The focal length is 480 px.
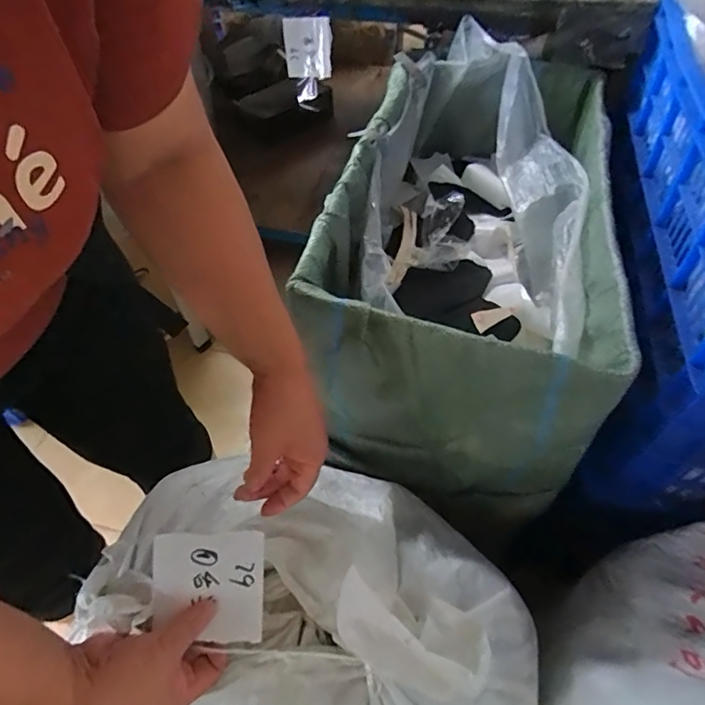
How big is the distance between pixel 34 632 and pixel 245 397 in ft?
3.279

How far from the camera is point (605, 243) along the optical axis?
554 mm

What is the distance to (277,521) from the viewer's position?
455mm

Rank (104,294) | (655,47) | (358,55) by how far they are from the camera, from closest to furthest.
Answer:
1. (104,294)
2. (655,47)
3. (358,55)

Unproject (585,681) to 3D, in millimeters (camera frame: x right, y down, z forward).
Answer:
(244, 344, 499)

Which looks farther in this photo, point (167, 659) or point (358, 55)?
point (358, 55)

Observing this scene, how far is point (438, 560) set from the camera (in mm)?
515

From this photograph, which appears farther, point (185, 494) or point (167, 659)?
point (185, 494)

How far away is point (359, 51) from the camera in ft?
6.308

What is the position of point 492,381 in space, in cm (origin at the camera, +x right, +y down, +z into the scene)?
(14.1, 2.9, 48.1)

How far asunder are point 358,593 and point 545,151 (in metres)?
0.676

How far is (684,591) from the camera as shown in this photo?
1.695ft

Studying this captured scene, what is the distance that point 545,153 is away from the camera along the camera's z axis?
730 millimetres

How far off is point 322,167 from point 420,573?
151.2 centimetres

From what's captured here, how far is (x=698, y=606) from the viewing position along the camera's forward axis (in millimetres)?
499

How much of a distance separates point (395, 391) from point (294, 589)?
219 mm

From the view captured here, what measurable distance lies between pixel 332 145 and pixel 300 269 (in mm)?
1347

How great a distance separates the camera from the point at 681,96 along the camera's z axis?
566mm

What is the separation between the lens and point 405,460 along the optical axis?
0.626 metres

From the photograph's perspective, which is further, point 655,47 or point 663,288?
point 655,47

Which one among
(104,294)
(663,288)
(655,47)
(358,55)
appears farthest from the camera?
(358,55)

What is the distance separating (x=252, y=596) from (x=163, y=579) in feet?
0.243

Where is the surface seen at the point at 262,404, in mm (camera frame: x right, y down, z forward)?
(-76, 43, 402)
